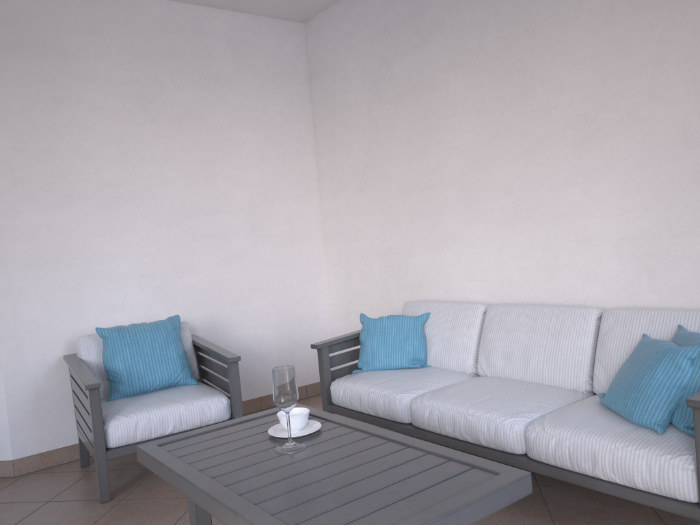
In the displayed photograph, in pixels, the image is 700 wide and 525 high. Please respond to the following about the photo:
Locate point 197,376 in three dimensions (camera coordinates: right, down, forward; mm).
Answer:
(-947, 706, 3758)

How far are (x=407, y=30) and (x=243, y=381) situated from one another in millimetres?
2634

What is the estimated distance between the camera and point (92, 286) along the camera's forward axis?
12.3 ft

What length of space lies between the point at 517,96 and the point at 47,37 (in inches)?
109

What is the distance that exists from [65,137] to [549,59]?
282cm

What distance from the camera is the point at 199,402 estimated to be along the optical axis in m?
3.26

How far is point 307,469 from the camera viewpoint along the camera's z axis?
1.90 meters

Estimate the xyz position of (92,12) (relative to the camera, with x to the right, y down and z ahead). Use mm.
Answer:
(-1610, -1563, 3792)

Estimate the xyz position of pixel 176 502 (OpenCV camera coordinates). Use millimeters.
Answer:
(-829, 1149, 2899)

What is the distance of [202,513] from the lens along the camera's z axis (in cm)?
215

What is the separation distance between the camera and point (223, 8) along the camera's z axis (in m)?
4.31

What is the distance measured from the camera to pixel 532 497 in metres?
2.61

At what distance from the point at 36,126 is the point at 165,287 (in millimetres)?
1236

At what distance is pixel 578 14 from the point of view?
9.56 feet

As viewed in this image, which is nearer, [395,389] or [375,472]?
[375,472]

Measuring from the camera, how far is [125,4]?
3916 mm

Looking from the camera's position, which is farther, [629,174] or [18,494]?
[18,494]

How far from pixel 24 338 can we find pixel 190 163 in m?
1.51

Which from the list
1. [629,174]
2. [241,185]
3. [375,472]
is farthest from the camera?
[241,185]

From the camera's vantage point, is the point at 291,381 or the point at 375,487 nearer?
the point at 375,487

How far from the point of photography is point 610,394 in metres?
2.35

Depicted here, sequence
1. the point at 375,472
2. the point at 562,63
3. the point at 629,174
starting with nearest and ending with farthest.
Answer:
the point at 375,472 → the point at 629,174 → the point at 562,63

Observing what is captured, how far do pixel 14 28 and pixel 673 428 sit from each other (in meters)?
3.91
